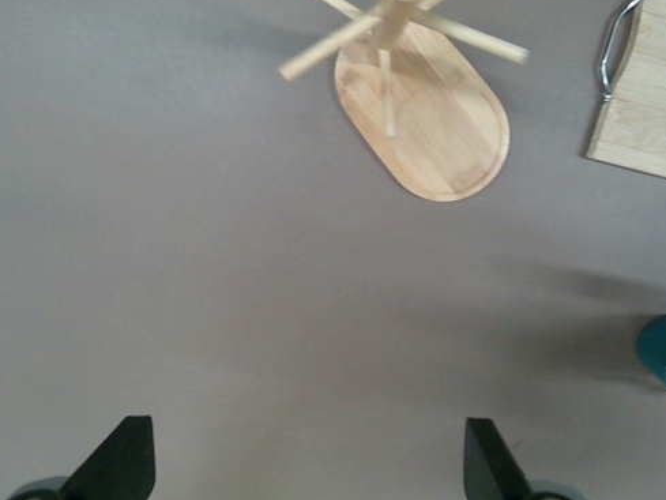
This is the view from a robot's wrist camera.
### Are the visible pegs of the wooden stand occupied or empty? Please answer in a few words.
The visible pegs are empty.

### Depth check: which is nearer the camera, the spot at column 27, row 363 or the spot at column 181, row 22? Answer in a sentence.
In this photo, of the spot at column 27, row 363 and the spot at column 181, row 22, the one closer to the camera is the spot at column 181, row 22.

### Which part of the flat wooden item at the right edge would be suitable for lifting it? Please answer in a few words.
Its metal handle.

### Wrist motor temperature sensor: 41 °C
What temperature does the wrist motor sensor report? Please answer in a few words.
41 °C

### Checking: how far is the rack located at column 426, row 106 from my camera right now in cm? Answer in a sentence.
In this image, the depth of the rack located at column 426, row 106 is roughly 56.3 centimeters.

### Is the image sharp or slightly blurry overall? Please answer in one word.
Blurry

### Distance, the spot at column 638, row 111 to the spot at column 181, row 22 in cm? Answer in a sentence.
Measured point to point, the spot at column 638, row 111 and the spot at column 181, row 22 are 49.5 centimeters apart.

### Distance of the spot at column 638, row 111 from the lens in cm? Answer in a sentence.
The spot at column 638, row 111 sits 55.4 centimeters from the camera.

